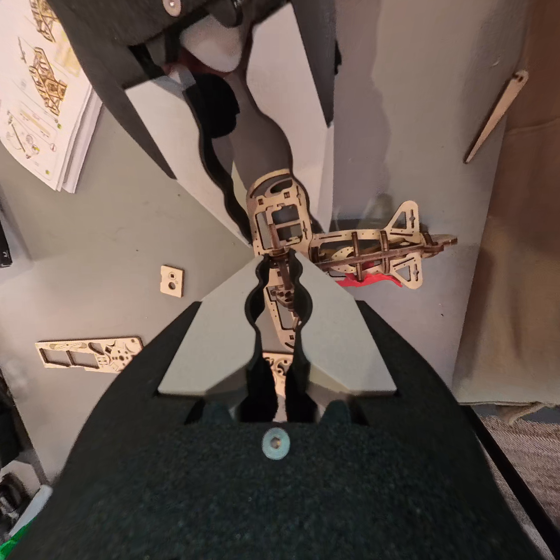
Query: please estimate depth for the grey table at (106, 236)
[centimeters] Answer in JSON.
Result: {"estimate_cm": 24.2}
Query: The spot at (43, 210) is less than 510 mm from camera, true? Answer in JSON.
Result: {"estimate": true}
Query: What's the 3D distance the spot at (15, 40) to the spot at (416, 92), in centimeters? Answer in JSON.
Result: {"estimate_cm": 32.4}
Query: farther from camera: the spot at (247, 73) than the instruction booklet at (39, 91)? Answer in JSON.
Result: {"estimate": false}
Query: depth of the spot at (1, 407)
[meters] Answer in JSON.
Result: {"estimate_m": 0.362}
